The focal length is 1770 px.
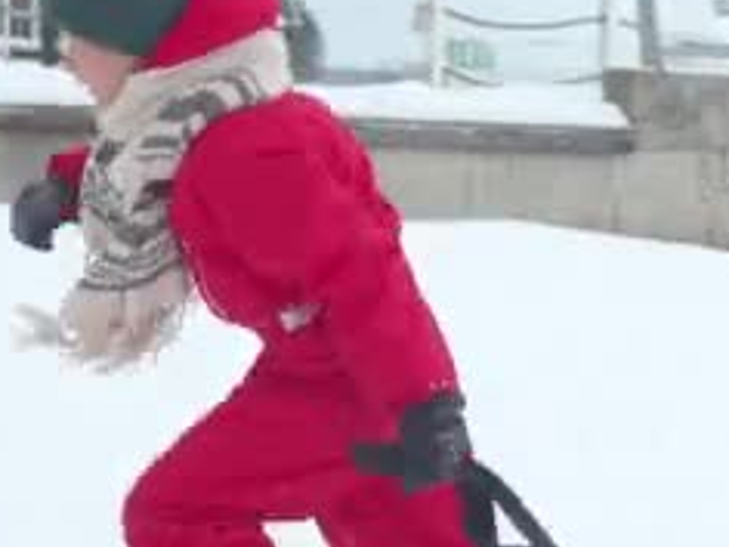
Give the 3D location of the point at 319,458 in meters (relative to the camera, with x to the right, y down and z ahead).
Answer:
(-0.06, 0.25, 2.38)

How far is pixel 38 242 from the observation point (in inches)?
103

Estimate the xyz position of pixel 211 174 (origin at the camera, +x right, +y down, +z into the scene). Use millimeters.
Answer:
(-194, -126, 2284)

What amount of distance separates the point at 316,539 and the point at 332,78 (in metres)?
6.38

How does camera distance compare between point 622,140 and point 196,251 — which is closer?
point 196,251

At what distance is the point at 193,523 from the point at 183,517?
0.01 m

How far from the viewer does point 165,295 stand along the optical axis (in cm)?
242

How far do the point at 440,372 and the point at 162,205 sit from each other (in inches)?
17.7

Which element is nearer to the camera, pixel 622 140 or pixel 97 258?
pixel 97 258

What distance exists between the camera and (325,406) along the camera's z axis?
2.36 metres

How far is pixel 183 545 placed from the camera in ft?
7.78

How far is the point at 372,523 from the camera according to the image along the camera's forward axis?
2.44 metres

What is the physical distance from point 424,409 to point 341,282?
0.19 m

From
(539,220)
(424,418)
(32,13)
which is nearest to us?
(424,418)

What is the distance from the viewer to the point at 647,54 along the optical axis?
28.1 feet

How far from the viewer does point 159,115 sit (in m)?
2.34

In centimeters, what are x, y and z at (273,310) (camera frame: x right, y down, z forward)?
(-12, 5, 231)

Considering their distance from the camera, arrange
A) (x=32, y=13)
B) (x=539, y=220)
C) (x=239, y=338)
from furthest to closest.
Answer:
(x=32, y=13) → (x=539, y=220) → (x=239, y=338)

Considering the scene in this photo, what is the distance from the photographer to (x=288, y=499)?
2387mm

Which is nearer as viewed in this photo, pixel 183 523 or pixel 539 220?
pixel 183 523

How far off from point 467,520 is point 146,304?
0.52m

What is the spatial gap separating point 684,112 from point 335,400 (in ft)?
20.4

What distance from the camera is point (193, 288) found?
2484 mm
